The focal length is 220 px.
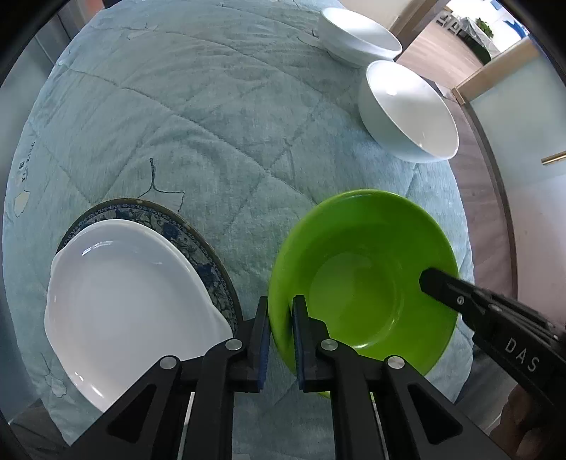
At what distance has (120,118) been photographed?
0.136 m

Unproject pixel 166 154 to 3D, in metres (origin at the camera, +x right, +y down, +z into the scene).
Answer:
(-0.092, -0.071, 0.143)

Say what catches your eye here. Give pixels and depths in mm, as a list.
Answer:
- blue patterned plate (198,241): 131 mm
- white plate (131,304): 122 mm
- green bowl (357,283): 147 mm
- quilt (198,117): 150 mm

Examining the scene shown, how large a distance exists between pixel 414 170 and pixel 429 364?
0.177 metres

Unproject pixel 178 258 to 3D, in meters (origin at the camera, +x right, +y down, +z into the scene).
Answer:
(-0.060, 0.008, 0.114)

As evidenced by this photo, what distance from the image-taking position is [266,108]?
160 mm

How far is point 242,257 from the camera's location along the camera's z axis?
148 mm

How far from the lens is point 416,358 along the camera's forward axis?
0.372 feet

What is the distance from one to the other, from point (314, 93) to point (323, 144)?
61mm

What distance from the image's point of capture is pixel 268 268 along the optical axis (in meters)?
0.151

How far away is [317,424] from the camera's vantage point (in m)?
0.146

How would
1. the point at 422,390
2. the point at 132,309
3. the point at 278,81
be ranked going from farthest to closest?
1. the point at 278,81
2. the point at 132,309
3. the point at 422,390

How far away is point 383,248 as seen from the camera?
14.3 centimetres

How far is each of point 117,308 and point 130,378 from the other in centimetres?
5.8

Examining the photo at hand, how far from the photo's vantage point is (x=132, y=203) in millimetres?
124

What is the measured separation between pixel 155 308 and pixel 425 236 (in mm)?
187

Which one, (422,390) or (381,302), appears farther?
(381,302)

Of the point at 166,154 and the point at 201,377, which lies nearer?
the point at 201,377
